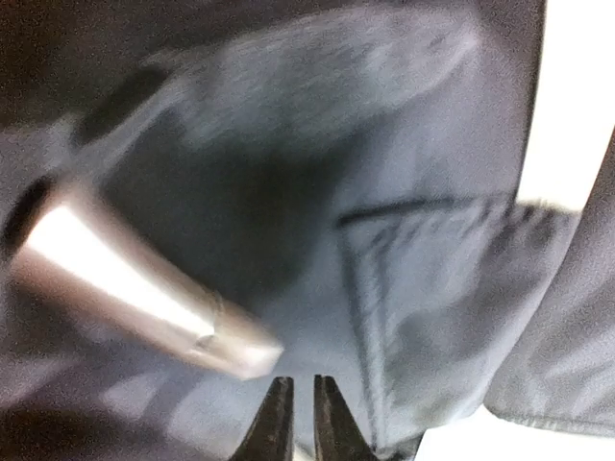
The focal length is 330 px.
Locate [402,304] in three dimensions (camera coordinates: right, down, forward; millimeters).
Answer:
(31, 25, 98)

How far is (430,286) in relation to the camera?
0.09 meters

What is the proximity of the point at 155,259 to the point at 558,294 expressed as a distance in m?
0.16

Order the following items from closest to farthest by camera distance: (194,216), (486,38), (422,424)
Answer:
1. (486,38)
2. (194,216)
3. (422,424)

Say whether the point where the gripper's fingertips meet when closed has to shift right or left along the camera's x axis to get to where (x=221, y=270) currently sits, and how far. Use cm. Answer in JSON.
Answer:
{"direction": "left", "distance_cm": 2.1}

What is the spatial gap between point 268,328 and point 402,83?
0.257 ft

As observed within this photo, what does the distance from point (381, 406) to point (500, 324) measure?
0.323 ft

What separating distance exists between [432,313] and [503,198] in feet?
0.16

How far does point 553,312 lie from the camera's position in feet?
0.42

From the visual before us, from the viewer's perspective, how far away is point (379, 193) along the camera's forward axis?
6.8cm

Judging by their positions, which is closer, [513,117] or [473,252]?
[513,117]

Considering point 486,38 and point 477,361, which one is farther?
point 477,361

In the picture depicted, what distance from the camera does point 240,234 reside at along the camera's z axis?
7.3 centimetres

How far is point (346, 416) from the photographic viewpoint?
0.228ft

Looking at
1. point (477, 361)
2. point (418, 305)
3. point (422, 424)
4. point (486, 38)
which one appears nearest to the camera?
point (486, 38)

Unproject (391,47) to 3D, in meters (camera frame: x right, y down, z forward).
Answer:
(0.015, -0.030, 0.048)

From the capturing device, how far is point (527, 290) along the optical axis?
0.09 m

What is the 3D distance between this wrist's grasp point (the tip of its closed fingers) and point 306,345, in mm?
18

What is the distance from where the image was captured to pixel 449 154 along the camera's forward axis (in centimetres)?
6.3

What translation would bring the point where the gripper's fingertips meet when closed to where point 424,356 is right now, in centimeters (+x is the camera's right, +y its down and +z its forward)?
(5.0, 0.3, 2.9)

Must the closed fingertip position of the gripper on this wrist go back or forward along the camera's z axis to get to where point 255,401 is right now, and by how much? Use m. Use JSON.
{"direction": "forward", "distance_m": 0.027}

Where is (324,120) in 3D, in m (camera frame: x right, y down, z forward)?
(0.003, -0.019, 0.055)

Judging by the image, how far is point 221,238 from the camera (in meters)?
0.07

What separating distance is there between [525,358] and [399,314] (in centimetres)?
13.6

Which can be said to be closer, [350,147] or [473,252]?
[350,147]

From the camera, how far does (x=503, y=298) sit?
0.09 meters

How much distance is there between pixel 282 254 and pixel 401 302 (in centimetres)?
4.3
